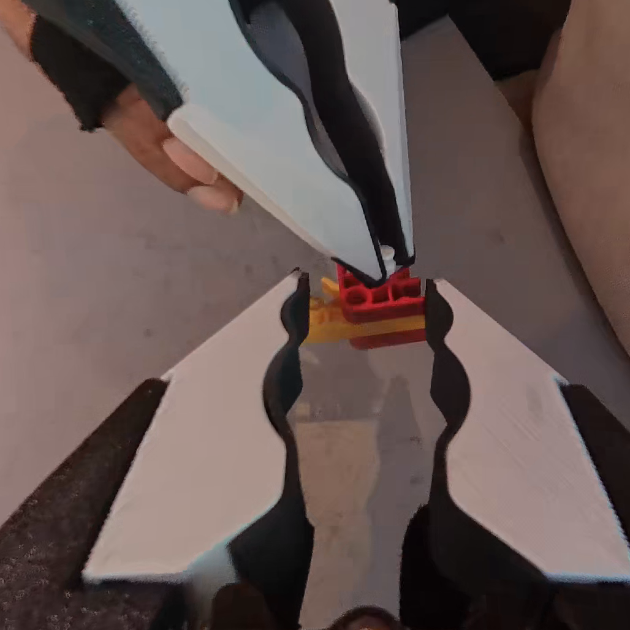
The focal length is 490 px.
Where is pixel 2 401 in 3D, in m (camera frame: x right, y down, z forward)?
(-0.105, 0.030, 0.184)

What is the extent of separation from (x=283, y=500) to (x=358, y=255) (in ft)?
0.248

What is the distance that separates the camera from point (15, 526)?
0.073 meters

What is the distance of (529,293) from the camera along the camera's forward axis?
0.208 m

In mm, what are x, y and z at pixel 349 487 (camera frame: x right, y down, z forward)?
(13, 61, 171)

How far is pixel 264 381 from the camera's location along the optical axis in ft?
0.313

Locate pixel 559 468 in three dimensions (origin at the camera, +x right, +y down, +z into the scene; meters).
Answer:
(0.039, 0.024, 0.072)

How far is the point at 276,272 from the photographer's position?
21.0cm

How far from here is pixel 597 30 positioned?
197mm

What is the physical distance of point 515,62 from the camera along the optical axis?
283 millimetres

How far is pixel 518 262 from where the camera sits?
21.5 centimetres

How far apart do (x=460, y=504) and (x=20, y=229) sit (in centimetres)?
20.9

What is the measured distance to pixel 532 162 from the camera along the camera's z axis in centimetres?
24.2

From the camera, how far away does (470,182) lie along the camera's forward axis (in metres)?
0.235
